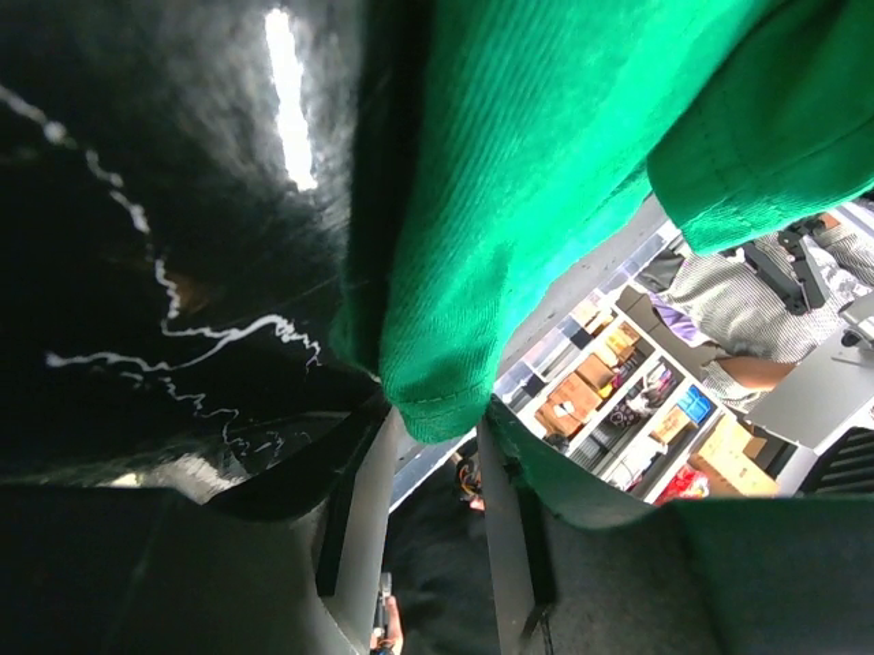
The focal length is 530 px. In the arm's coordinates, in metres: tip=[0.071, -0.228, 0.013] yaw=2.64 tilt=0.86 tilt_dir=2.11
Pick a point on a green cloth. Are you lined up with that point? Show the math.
Green cloth: pixel (566, 105)
Going straight down, the gripper lands at: (432, 401)
Gap right in the image: about 0.012 m
Gap up in the image: about 0.111 m
Image right, in the arm's axes = (cos(yaw), sin(yaw)) = (cos(2.64), sin(2.64)) = (-0.877, 0.481)
Image up, in the arm's axes = (-sin(yaw), cos(yaw)) = (-0.481, -0.877)
Move = gap right * image right + gap up * image up = 0.012 * (-0.877, 0.481) + 0.111 * (-0.481, -0.877) = (-0.064, -0.092) m
Target = tip + move = (0.071, -0.228) + (-0.064, -0.092) = (0.007, -0.320) m
Length of the move = sqrt((-0.064)^2 + (-0.092)^2) = 0.112 m
Lined up (within 0.02 m)? 0.112 >= 0.02, so no
